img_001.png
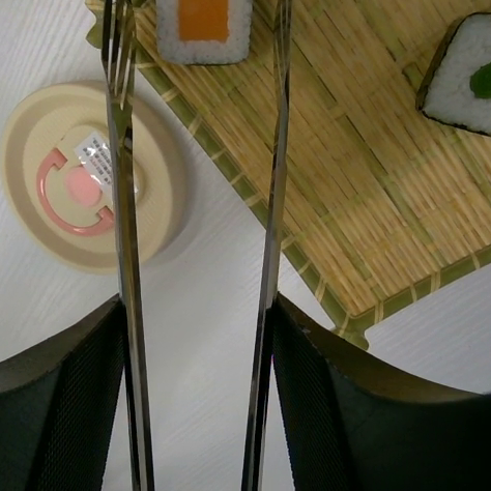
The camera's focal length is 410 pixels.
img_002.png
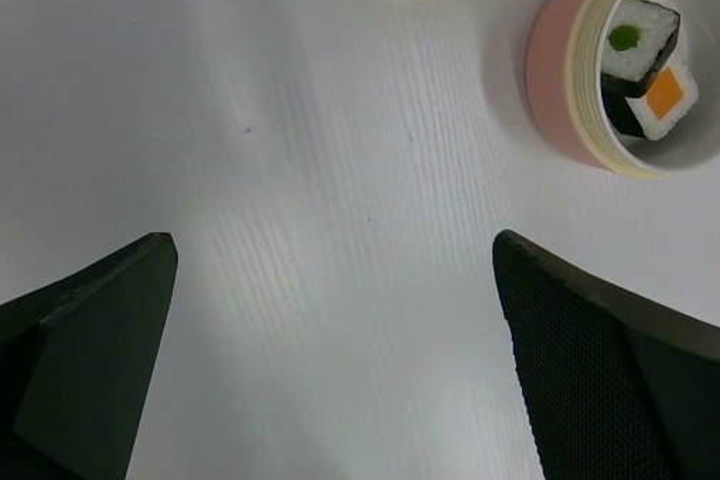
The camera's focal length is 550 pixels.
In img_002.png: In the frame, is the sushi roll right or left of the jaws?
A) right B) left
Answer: A) right
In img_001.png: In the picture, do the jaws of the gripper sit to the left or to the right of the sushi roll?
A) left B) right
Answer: A) left
